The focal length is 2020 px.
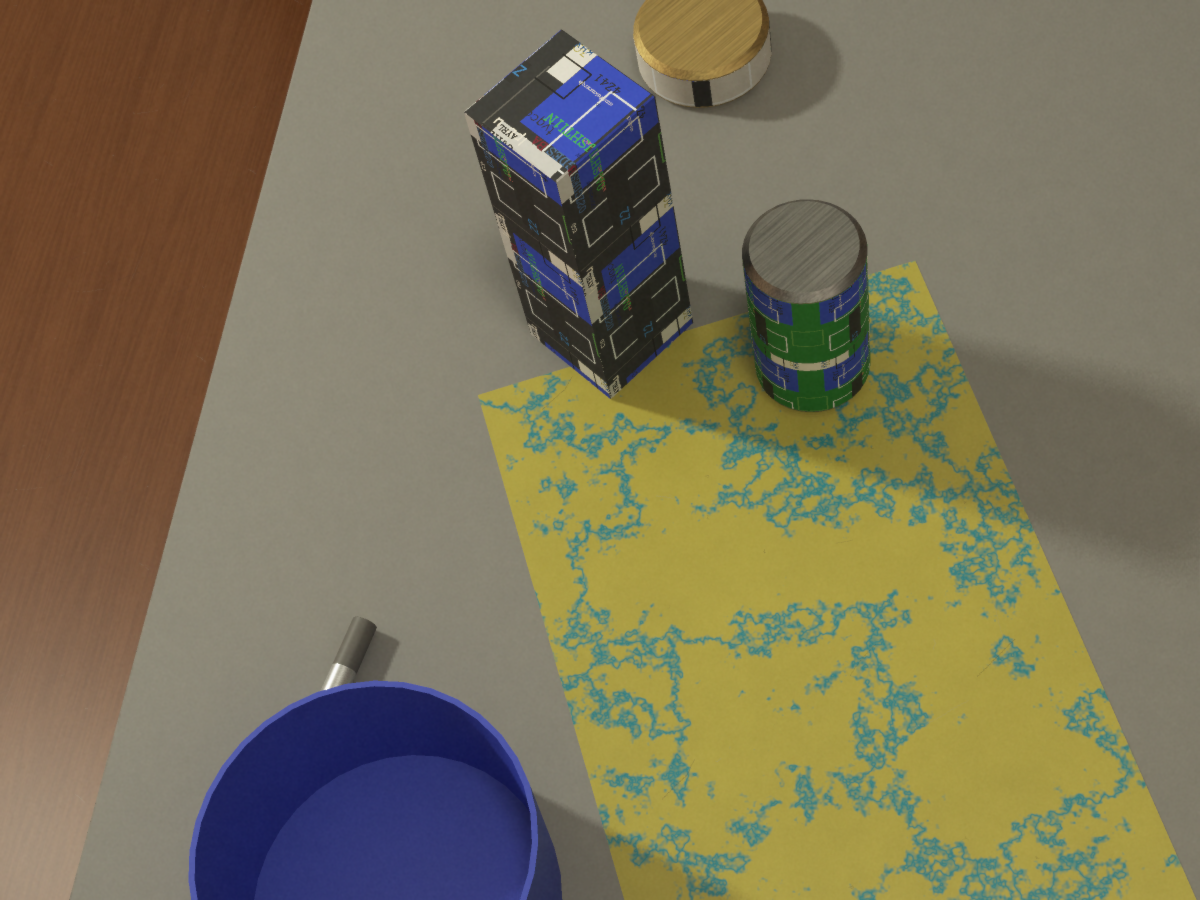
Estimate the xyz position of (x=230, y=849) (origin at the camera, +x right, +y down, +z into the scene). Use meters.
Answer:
(-0.186, 0.201, 1.019)

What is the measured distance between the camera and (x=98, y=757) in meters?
2.089

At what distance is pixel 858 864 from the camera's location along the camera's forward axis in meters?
1.024

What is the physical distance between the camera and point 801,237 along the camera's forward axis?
1.065m

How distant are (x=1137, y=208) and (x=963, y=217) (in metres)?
0.101

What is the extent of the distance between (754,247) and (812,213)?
0.037 m

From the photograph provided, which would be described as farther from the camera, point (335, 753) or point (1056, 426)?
point (1056, 426)

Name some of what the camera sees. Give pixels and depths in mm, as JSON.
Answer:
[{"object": "can", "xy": [702, 49], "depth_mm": 1247}]

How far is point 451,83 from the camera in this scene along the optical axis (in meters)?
1.305

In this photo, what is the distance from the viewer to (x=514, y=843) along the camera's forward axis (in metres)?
1.049

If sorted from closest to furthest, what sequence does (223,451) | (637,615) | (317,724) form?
(317,724) → (637,615) → (223,451)

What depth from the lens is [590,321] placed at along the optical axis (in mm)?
1102

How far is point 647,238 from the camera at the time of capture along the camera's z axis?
3.578ft

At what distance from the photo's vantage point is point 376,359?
1210mm

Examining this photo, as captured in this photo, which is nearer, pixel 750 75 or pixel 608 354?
pixel 608 354

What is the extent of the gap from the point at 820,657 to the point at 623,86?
319mm

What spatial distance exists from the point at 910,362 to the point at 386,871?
1.345 feet

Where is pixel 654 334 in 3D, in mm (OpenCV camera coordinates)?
(31, -67, 1165)
